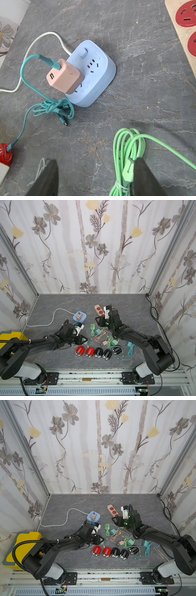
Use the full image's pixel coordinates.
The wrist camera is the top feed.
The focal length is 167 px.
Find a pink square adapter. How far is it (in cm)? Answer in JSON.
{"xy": [65, 77], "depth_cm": 25.6}
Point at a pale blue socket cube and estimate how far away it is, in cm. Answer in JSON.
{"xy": [96, 74], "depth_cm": 27.0}
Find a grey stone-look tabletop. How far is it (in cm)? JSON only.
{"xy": [134, 8], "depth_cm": 31.5}
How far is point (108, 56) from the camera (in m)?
0.280
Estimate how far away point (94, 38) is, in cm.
35.4
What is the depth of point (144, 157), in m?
0.210
